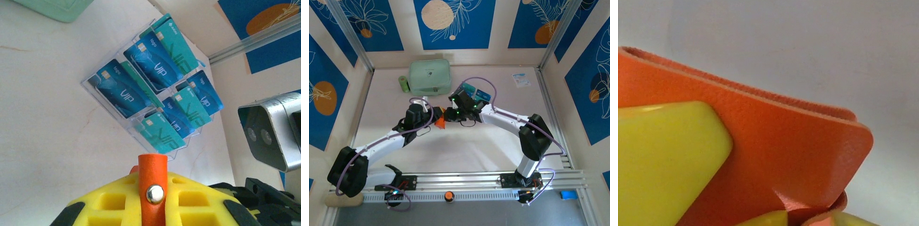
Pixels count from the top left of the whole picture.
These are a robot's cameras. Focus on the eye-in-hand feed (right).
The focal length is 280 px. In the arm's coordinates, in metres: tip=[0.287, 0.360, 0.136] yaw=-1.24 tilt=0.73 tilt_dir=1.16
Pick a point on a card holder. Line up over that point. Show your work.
Card holder: at (771, 153)
Where the gripper would land: (809, 224)
Gap right in the image ≈ 0.000 m
Gap up in the image ≈ 0.025 m
Image right, in the arm's axes = (cos(yaw), sin(yaw)) = (cos(-1.24), sin(-1.24)) = (0.325, -0.946)
Image up, in the arm's axes = (-sin(yaw), cos(yaw)) = (0.946, 0.325)
Move = gap right × image right + gap up × image up = 0.000 × (0.325, -0.946) + 0.025 × (0.946, 0.325) = (0.024, 0.008) m
New position = tip + move = (0.287, 0.360) + (0.024, 0.008) = (0.311, 0.368) m
Length of the move = √(0.024² + 0.008²) = 0.025 m
Lined up to begin with (within 0.02 m)? 0.025 ≥ 0.02, so no
